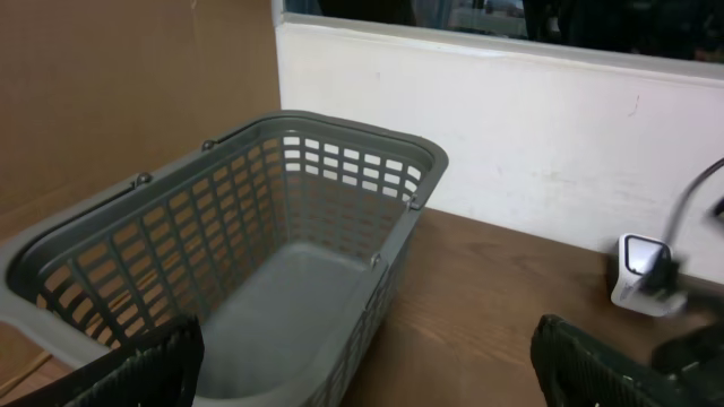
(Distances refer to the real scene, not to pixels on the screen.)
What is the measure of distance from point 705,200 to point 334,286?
0.668 metres

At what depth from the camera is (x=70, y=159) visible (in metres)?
0.470

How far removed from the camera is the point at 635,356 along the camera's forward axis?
0.562 meters

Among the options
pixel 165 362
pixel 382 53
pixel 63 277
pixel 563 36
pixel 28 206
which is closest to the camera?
pixel 165 362

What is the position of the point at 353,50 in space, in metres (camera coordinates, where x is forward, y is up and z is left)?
(0.764, 0.321, 0.023)

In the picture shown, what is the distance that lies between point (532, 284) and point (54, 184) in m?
0.757

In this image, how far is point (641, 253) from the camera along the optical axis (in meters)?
0.644

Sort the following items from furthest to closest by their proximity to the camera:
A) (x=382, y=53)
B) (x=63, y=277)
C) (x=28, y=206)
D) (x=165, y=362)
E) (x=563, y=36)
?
(x=382, y=53) > (x=563, y=36) > (x=28, y=206) > (x=63, y=277) > (x=165, y=362)

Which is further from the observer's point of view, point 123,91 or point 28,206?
point 123,91

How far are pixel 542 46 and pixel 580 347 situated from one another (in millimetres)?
708

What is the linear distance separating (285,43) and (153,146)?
393 millimetres

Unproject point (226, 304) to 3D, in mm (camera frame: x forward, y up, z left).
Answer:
(566, -156, 213)

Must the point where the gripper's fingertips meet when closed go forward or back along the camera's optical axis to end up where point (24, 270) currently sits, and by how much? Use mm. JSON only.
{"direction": "forward", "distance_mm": 204}

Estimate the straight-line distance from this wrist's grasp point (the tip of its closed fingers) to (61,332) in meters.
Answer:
0.260

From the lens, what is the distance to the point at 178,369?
8.4 cm

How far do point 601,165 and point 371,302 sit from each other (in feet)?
1.934

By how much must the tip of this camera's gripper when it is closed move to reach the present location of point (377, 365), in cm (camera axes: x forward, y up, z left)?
(44.1, -20.3, -1.9)

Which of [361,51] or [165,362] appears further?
[361,51]

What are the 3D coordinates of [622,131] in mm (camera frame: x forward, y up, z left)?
(640, 127, -454)

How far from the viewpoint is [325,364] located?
233 millimetres

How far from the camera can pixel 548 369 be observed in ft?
0.285

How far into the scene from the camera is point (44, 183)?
0.449 m

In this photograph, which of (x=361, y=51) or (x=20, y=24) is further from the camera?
(x=361, y=51)

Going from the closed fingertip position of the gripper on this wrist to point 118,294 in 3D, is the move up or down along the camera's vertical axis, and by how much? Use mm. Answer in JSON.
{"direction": "down", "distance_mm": 63}

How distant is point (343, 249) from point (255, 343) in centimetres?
21.6

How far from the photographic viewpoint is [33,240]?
0.305 m

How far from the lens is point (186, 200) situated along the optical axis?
0.449 m
